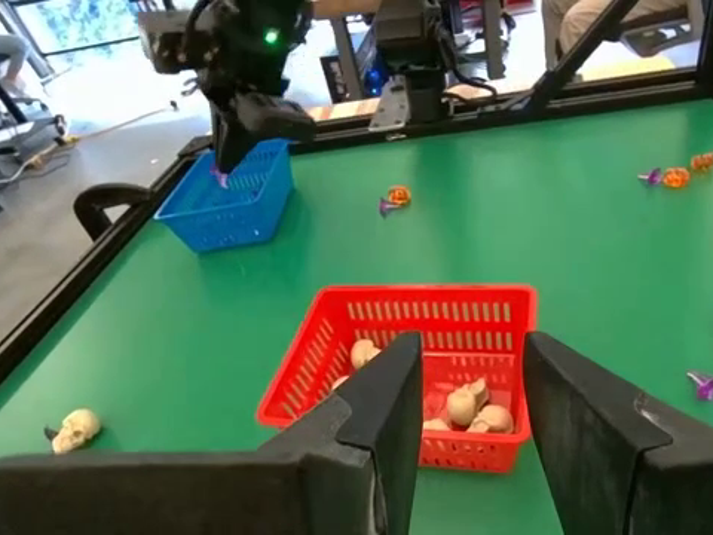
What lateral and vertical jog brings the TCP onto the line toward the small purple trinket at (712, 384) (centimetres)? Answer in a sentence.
For the TCP to aim directly at the small purple trinket at (712, 384), the required in-plane correction is 16.6 cm right and 11.2 cm down.
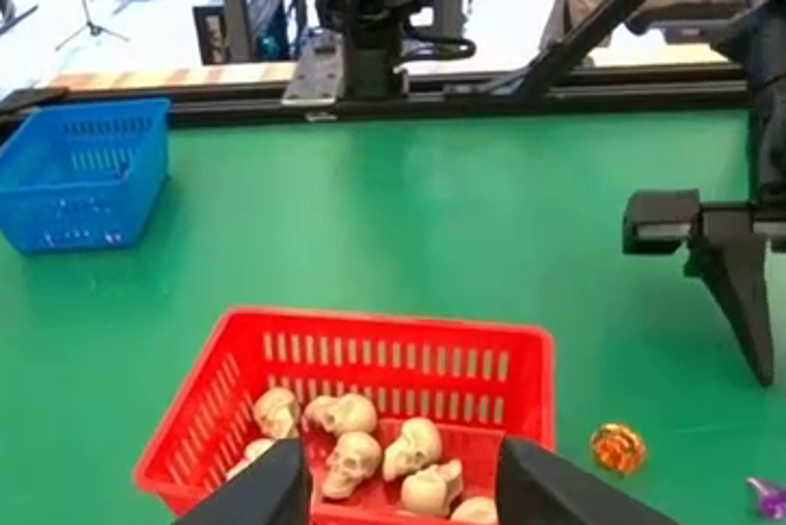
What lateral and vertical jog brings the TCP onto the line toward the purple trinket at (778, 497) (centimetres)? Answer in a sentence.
For the TCP to aim directly at the purple trinket at (778, 497), the required in-plane correction is 17.2 cm right and 10.0 cm down.
